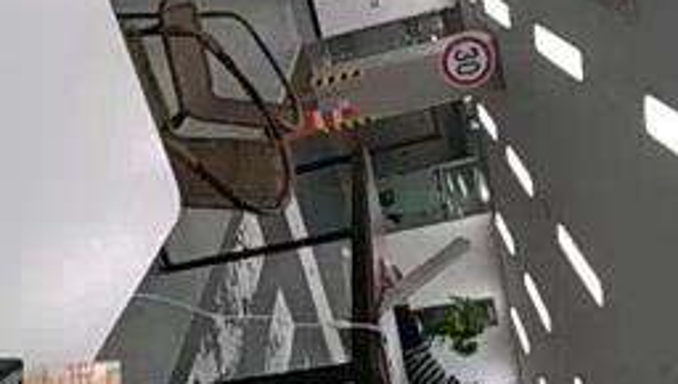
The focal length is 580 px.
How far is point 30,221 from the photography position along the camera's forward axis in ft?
1.36

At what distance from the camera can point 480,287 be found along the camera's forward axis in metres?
8.42

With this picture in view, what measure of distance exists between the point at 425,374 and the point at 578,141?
443.8 cm

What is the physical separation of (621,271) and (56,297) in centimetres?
551.4

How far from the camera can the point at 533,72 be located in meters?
6.27

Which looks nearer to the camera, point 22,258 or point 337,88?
point 22,258

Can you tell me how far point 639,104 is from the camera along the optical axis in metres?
4.03

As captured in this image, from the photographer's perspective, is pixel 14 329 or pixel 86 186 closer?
pixel 14 329

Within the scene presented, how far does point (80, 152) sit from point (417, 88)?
794.1 centimetres

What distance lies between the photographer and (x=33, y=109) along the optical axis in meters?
0.44

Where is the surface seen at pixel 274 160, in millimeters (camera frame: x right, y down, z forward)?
(-200, -98, 1735)

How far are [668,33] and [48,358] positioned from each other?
12.463 feet

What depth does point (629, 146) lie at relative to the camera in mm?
4387

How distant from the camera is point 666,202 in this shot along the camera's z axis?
4.06 meters

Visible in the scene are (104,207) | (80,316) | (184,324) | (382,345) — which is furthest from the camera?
(184,324)

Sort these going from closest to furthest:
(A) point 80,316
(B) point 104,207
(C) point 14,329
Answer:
(C) point 14,329, (A) point 80,316, (B) point 104,207

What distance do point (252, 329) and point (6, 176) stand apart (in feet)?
10.56

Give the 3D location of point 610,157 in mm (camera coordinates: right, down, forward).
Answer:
(2165, -285, 4775)

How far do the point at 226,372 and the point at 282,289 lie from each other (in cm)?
138.7

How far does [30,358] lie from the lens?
1.282 ft

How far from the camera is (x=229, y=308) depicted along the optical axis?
10.622ft

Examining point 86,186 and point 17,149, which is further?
point 86,186

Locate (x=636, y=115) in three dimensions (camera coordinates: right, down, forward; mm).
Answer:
(2051, -539, 4108)
